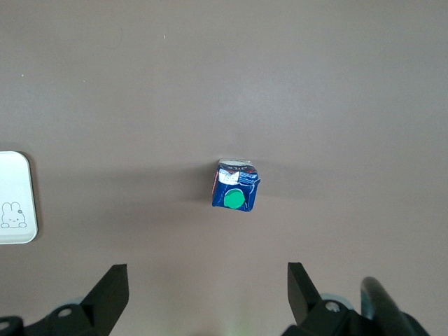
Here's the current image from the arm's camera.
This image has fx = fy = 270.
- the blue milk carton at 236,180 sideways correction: 32 mm to the right
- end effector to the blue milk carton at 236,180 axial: 292 mm
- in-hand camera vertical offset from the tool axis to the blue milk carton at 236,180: 7 mm up
